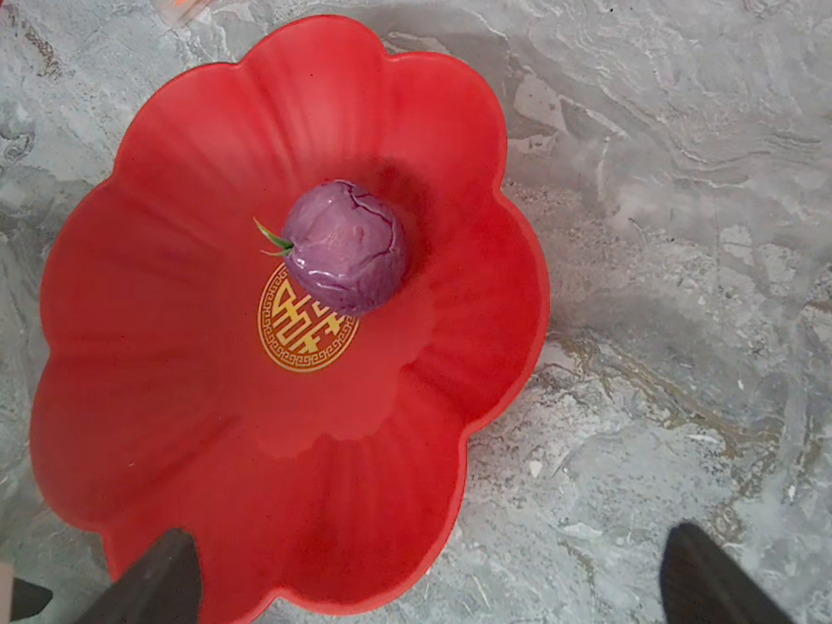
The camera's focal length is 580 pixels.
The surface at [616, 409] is 0.0 in above the table.
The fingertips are 6.3 in off the table.
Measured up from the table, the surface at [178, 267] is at 0.8 in.
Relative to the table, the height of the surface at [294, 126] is 0.8 in.
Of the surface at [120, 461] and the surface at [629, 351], the surface at [120, 461] is higher.
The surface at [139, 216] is 1.5 in above the table.
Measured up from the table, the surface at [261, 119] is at 1.1 in.
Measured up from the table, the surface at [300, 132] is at 0.7 in.
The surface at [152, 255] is 1.2 in above the table.
